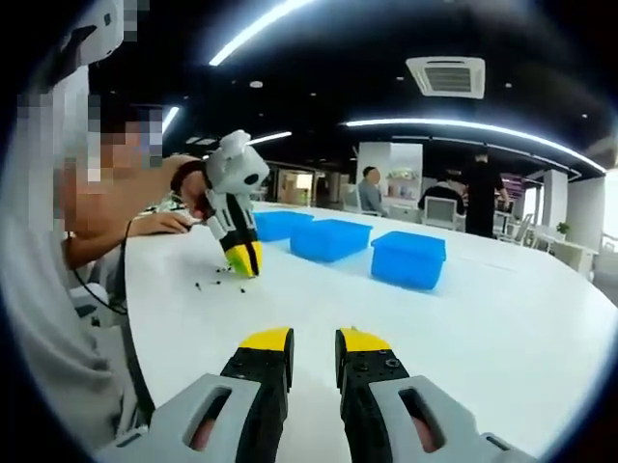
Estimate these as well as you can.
**Given the spot at pixel <182, 128> and the spot at pixel <458, 90>, return the one farther from the camera.**
The spot at pixel <182, 128>.

**Given the spot at pixel <332, 158> and the spot at pixel <284, 303>, return the one farther from the camera.**
The spot at pixel <332, 158>.

**Given the spot at pixel <421, 95> and the spot at pixel <203, 320>, return the one farther from the camera.**
The spot at pixel <421, 95>.

